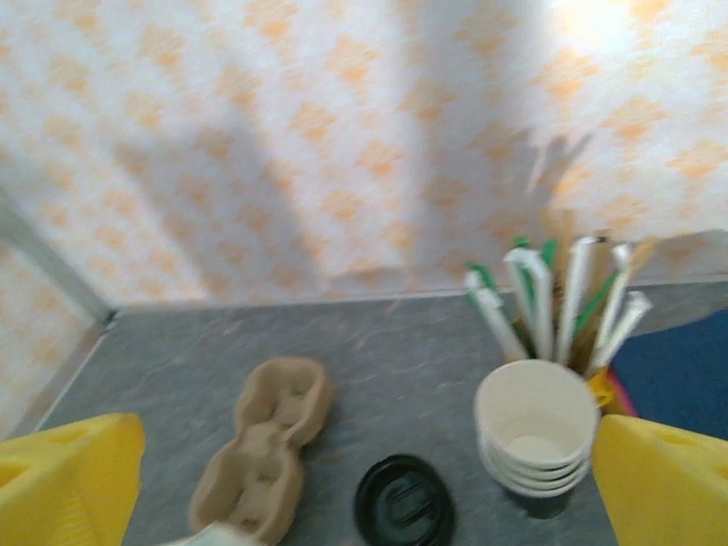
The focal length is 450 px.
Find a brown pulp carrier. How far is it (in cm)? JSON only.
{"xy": [263, 455], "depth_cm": 48.4}
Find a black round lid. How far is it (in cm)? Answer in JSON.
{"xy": [404, 503], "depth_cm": 42.4}
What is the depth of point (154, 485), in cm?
57.0
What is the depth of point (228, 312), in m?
0.78
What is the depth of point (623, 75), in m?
0.44
